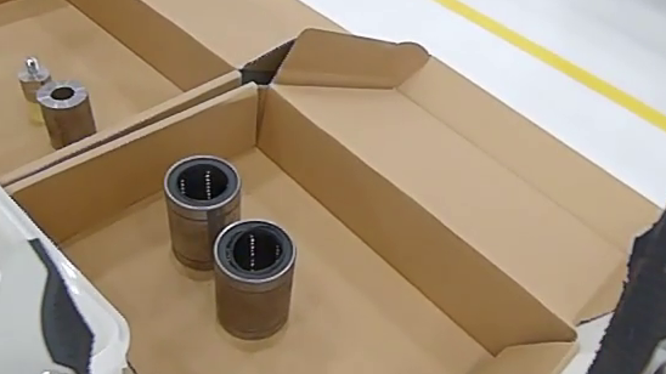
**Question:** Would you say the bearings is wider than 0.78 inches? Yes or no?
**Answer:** yes

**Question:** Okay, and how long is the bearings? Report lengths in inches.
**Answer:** 3.4

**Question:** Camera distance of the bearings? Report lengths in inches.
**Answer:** 15.4

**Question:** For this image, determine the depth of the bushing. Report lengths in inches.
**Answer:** 18.2

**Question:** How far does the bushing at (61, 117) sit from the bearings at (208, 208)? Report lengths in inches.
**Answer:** 6.8

